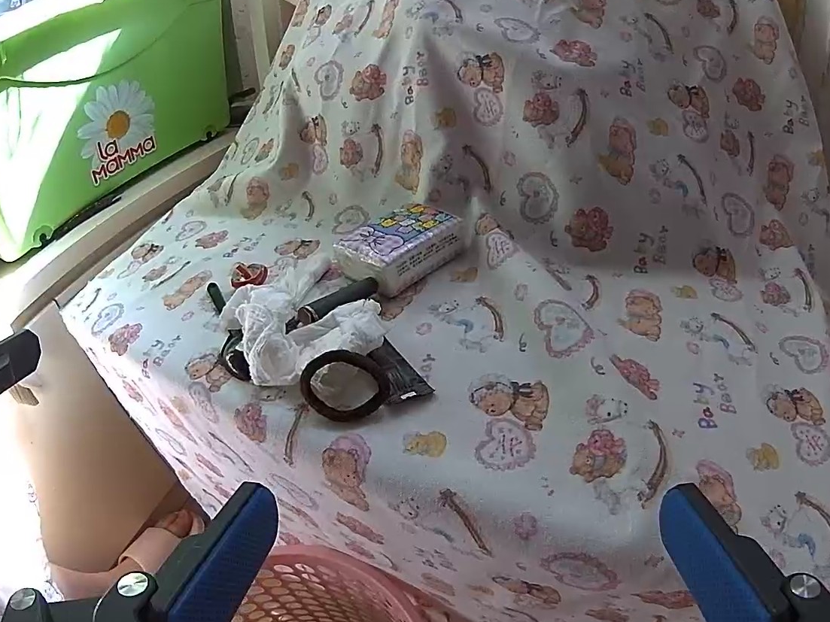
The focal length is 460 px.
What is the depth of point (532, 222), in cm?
30.6
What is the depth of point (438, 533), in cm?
19.1
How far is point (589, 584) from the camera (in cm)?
17.1
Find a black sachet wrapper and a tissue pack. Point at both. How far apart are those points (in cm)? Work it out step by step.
Black sachet wrapper: pixel (406, 381), depth ≈ 22.1 cm
Tissue pack: pixel (397, 257), depth ≈ 26.4 cm
Difference in the image plane ≈ 7.0 cm
Depth difference = 26.4 - 22.1 = 4.3 cm
Straight-line distance = sqrt(difference in the image plane^2 + depth difference^2) = sqrt(7.0^2 + 4.3^2) = 8.2 cm
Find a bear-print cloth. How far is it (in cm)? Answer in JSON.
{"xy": [619, 298], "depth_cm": 27.7}
